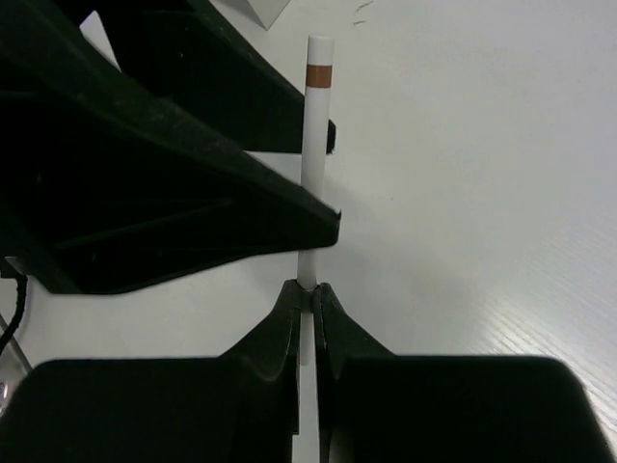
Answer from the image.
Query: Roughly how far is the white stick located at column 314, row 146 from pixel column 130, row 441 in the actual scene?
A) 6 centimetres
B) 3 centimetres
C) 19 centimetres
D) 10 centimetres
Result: D
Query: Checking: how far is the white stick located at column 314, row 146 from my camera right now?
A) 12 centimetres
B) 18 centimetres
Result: A
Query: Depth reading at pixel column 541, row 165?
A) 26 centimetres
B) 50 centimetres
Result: A
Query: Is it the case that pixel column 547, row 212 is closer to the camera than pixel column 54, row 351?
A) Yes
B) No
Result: A
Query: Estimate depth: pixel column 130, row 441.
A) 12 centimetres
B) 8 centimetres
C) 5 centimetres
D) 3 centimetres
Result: D
